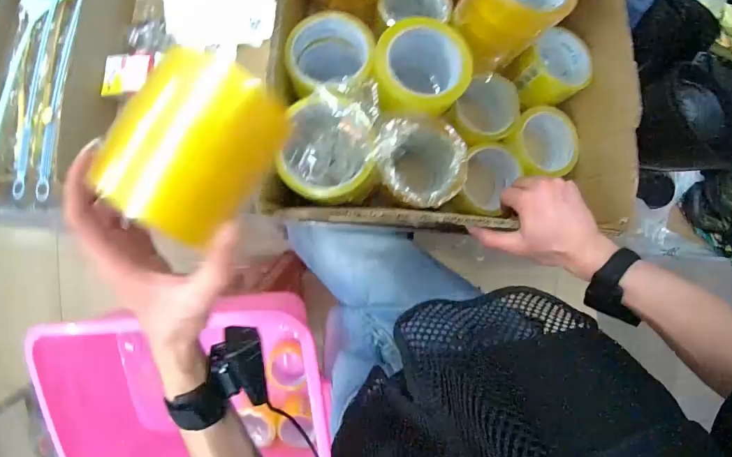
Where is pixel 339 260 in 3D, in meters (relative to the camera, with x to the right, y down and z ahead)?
(-0.037, 0.045, 0.601)

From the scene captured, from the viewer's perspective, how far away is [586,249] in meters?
0.368

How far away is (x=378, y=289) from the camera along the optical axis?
0.554 meters

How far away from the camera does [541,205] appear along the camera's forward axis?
1.242 ft

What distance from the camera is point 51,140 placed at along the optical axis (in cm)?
46.6

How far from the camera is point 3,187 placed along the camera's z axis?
0.526m

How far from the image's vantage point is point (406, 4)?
516 millimetres

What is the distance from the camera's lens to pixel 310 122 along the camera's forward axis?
14.25 inches

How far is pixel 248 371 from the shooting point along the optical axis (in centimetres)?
31.4

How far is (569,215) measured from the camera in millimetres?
373

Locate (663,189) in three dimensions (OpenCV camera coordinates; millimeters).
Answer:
(460, -68, 552)

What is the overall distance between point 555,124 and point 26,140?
0.749 metres

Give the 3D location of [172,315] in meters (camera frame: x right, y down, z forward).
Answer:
(-0.119, 0.053, 0.244)
